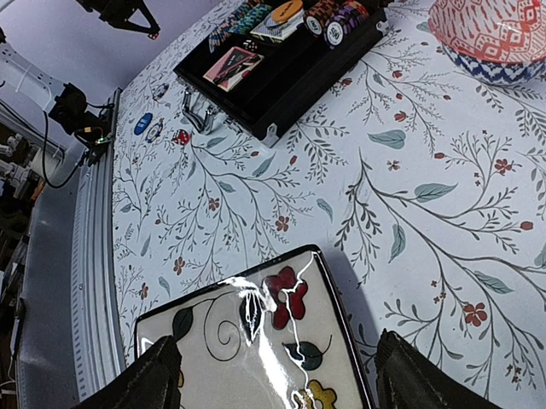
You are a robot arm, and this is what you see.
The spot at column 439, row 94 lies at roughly 21 centimetres from the camera.
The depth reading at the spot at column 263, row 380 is 18 centimetres.
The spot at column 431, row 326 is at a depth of 15 centimetres.
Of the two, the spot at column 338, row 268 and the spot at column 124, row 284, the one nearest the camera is the spot at column 338, row 268.
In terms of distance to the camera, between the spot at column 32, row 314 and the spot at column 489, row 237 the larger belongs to the spot at column 32, row 314.
